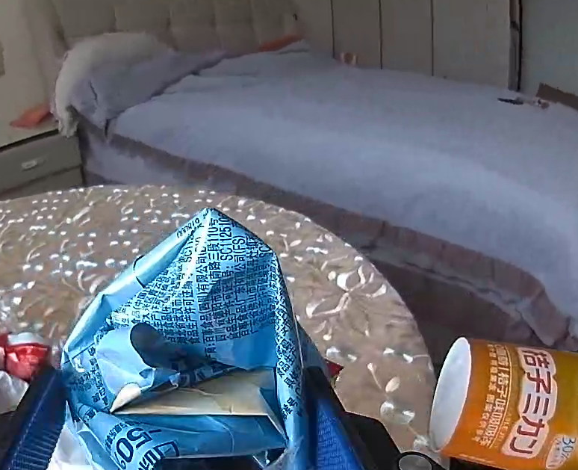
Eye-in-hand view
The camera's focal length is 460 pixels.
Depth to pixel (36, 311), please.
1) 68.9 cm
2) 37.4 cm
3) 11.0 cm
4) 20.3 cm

2)

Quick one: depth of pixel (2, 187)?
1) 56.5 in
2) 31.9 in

1)

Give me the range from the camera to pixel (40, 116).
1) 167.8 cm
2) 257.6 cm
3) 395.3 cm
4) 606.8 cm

1)

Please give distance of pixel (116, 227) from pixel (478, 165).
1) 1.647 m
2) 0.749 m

2)

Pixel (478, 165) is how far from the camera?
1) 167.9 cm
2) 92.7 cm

2)

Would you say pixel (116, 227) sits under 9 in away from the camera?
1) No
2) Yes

1)

